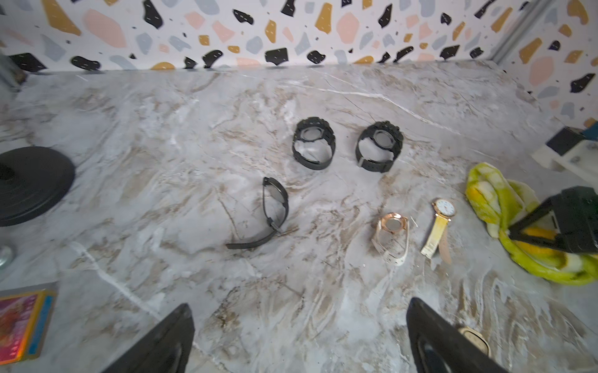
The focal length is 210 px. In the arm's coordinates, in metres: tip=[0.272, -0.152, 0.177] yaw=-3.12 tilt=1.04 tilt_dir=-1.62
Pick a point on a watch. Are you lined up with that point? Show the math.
Watch: at (443, 206)
Where the gripper would land if lowered vertically: (278, 326)
Gap right in the image ≈ 0.250 m
Gap up in the image ≈ 0.149 m
Image right, in the arm's axes = (cos(yaw), sin(yaw)) = (cos(-3.12), sin(-3.12)) = (-1.000, -0.022)
Image up, in the arm's axes = (-sin(yaw), cos(yaw)) = (0.022, -1.000)
Move = gap right × image right + gap up × image up = 0.250 × (-1.000, -0.022) + 0.149 × (0.022, -1.000) = (-0.247, -0.154) m
New position = tip + move = (0.272, -0.152) + (-0.247, -0.154) = (0.025, -0.306) m
Distance to move = √((-0.247)² + (-0.154)²) = 0.291 m
Lined up (within 0.02 m)? 0.291 ≥ 0.02, so no
